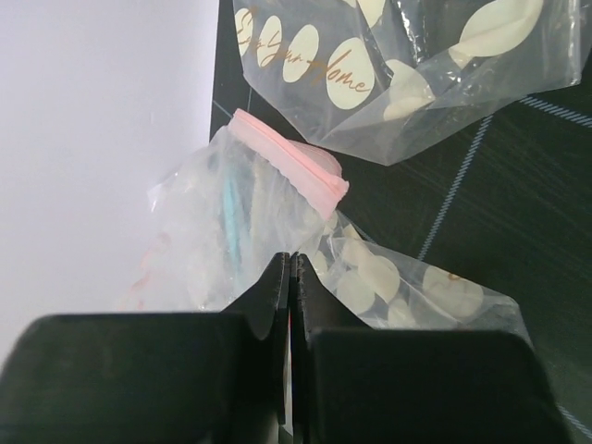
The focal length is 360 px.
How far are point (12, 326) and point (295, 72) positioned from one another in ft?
1.611

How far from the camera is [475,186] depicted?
16.5 cm

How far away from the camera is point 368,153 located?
0.157 metres

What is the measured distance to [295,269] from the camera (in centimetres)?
12.5

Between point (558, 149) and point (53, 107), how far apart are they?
1.333 feet

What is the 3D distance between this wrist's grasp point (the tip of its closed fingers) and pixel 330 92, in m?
0.084

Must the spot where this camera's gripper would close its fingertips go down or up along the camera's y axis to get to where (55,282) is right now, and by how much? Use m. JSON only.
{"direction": "down", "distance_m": 0.059}

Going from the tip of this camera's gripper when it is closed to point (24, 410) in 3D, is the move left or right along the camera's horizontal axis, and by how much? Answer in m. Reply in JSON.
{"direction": "left", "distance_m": 0.019}

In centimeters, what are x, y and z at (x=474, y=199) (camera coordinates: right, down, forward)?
(8.2, -1.0, 16.6)

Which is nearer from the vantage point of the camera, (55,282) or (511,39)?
(511,39)

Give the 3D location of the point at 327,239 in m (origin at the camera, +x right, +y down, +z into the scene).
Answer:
(0.021, 0.012, 0.249)

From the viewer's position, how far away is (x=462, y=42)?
10.8 cm

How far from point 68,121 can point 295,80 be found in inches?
11.19

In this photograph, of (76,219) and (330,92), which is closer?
(330,92)

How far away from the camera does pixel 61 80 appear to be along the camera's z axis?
1.114 ft

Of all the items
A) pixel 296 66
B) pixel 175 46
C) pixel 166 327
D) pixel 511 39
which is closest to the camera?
pixel 166 327

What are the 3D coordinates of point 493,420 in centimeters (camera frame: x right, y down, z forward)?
(1.6, 1.6, 2.9)

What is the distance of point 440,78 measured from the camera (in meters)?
0.115

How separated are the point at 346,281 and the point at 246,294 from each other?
5.56 inches

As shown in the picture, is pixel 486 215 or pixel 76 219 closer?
pixel 486 215

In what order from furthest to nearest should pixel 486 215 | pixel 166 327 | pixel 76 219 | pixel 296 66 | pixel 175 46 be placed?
pixel 76 219 → pixel 175 46 → pixel 296 66 → pixel 486 215 → pixel 166 327

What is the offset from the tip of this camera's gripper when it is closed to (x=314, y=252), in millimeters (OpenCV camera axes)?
(15, 4, 107)

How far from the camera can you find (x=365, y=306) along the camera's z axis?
0.219 m

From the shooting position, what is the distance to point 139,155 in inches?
16.37

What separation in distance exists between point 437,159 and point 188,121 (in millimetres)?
324

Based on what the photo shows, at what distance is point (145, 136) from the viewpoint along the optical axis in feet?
1.337

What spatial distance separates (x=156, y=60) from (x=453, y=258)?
0.346 m
